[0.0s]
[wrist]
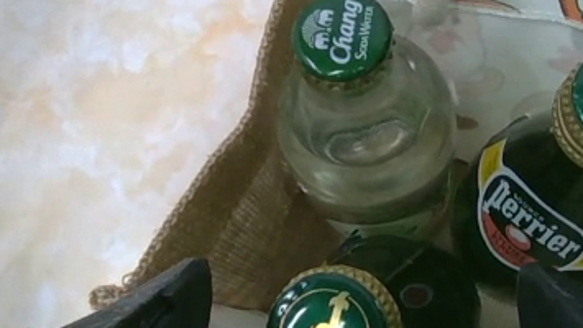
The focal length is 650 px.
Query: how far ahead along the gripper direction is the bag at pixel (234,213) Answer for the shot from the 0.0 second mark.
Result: Roughly 4.4cm.
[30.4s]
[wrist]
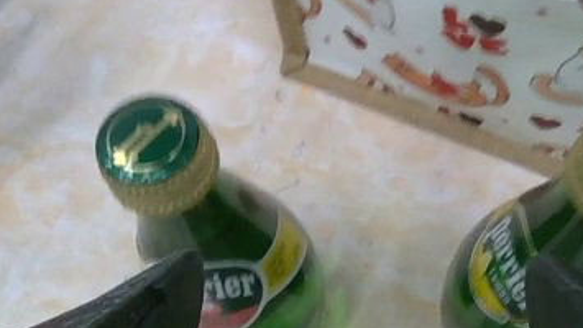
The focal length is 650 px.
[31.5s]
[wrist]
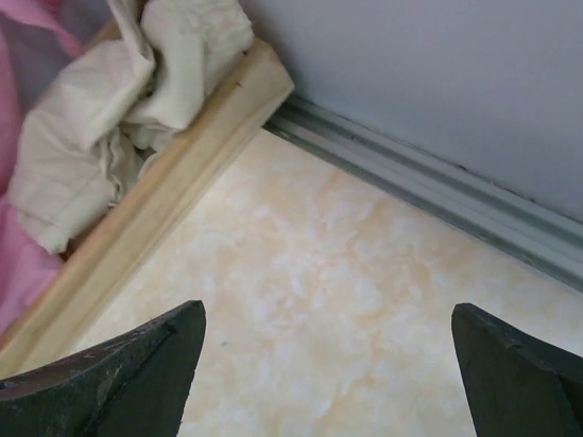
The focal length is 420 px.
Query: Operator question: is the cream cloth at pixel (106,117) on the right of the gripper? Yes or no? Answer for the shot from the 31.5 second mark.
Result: No.
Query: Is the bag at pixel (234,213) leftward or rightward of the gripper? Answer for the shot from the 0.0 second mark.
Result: Left.
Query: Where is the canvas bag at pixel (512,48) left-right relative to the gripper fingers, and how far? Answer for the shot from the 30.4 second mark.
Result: That's 5.9cm to the right.
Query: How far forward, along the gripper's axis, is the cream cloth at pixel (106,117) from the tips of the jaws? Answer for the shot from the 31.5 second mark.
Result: Approx. 21.2cm.
